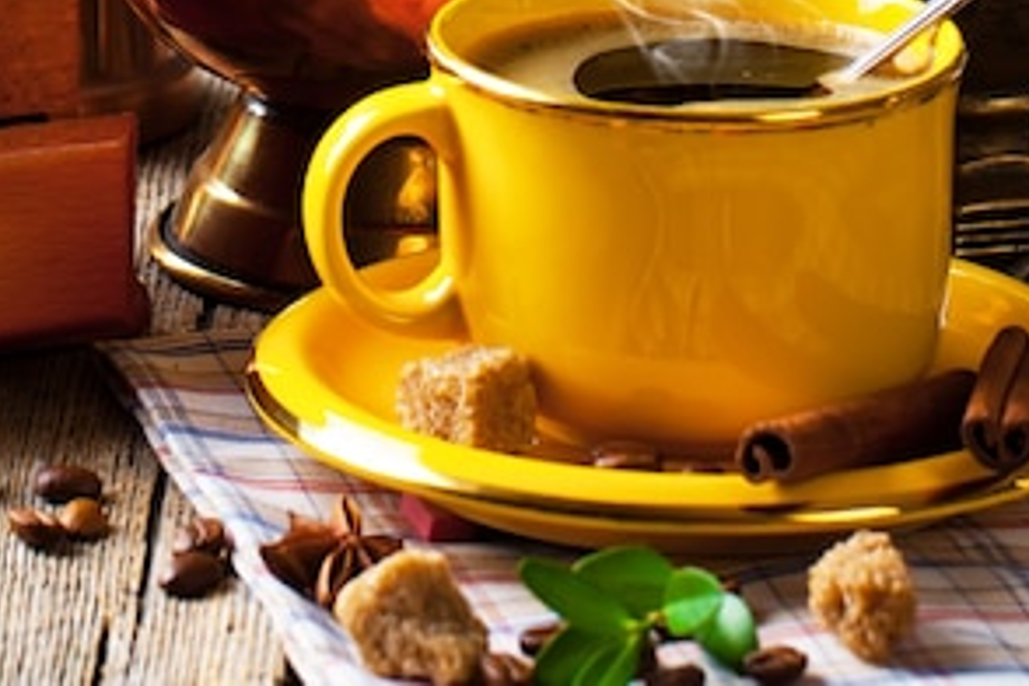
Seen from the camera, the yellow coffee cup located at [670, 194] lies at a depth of 101.3 cm.
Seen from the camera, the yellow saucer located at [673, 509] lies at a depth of 99.9 cm.
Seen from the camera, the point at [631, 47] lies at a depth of 105.5 cm.
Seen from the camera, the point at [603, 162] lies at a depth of 101.5 cm.
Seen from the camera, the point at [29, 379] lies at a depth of 110.1 cm.
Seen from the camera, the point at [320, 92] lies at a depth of 115.0 cm.
